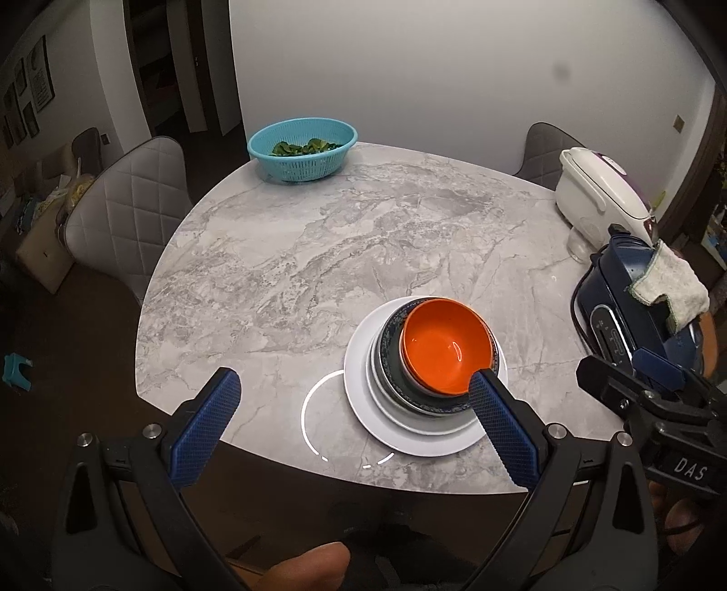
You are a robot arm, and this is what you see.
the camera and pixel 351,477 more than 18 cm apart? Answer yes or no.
Yes

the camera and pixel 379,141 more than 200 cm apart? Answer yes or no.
No

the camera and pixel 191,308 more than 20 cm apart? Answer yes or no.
Yes

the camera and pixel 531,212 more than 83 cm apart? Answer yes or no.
No

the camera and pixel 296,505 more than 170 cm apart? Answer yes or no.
No

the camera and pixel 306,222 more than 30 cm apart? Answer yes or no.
Yes

